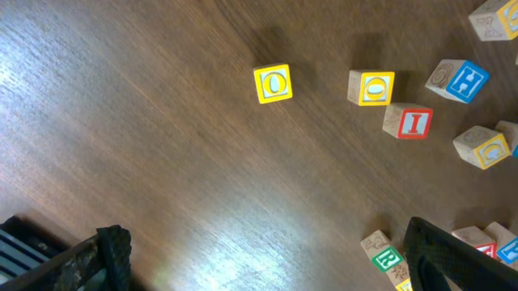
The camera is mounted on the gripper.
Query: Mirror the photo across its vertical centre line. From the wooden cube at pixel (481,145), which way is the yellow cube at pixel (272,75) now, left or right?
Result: Right.
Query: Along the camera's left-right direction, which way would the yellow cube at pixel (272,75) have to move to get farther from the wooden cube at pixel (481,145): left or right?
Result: Left.
